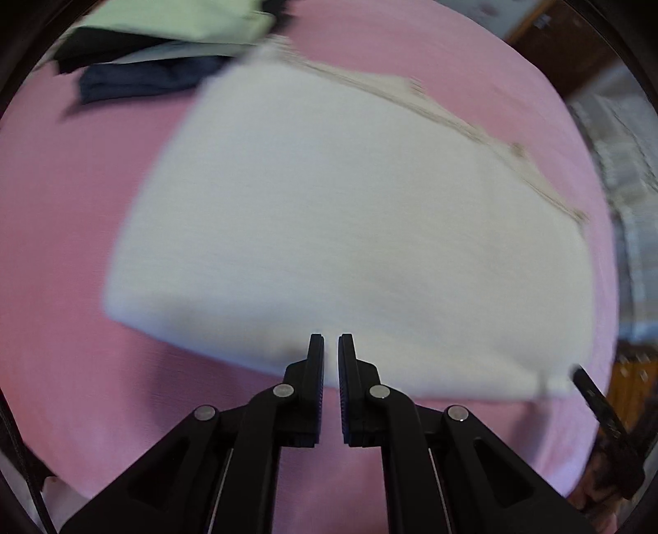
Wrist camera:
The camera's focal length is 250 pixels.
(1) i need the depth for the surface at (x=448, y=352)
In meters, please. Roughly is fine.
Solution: About 0.18 m
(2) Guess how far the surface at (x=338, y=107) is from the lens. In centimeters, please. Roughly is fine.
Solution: About 22 cm
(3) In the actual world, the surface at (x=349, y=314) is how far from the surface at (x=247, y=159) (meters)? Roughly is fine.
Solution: About 0.15 m
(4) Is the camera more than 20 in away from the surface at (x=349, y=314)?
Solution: No
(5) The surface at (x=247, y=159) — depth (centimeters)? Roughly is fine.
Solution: About 19 cm
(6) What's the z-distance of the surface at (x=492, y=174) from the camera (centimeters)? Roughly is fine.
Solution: About 24 cm
